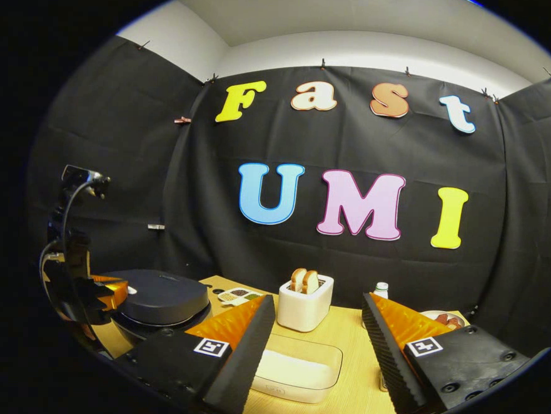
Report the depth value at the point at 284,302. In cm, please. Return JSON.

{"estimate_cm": 54.5}

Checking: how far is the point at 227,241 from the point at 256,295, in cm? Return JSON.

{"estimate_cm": 33.3}

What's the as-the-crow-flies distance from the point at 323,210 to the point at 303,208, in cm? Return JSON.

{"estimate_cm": 9.2}

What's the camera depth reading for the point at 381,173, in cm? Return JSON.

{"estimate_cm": 75.9}

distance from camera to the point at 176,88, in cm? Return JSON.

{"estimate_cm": 95.7}

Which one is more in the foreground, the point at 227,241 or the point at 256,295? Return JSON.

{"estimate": "point at 256,295"}

